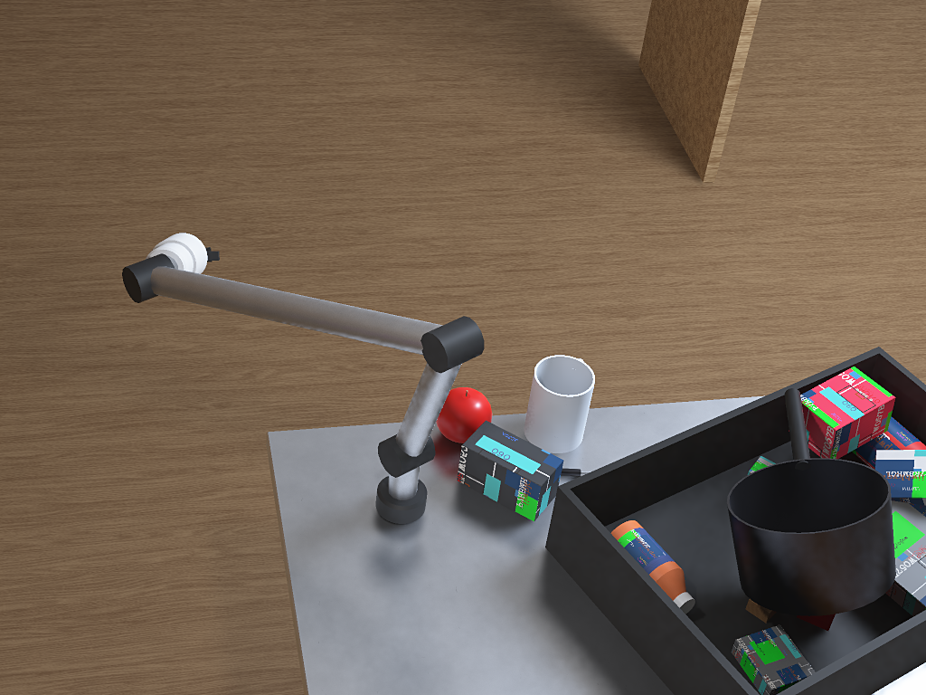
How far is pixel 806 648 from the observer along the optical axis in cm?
193.3

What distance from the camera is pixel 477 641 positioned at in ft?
6.208

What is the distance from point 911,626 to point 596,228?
6.471 feet

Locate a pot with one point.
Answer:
[812, 506]

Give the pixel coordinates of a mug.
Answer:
[557, 412]

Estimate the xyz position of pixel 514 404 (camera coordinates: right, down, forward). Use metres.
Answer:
(0.110, 0.120, 3.176)

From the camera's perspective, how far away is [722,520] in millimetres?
2089

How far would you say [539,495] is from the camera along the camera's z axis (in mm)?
2020

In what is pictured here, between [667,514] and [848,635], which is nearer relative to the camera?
[848,635]

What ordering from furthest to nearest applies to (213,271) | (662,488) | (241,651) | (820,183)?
(820,183) > (213,271) > (241,651) > (662,488)

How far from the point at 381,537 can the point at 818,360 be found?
167.1cm

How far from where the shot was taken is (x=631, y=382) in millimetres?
3266

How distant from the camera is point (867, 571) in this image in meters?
1.804

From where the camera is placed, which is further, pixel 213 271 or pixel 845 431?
pixel 213 271

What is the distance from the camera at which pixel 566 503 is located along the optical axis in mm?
1938

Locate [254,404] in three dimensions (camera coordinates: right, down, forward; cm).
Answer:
(-43.1, 11.9, 309.4)

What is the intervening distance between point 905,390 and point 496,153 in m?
1.870

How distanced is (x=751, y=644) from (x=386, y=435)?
1.950ft

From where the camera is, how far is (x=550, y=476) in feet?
6.647
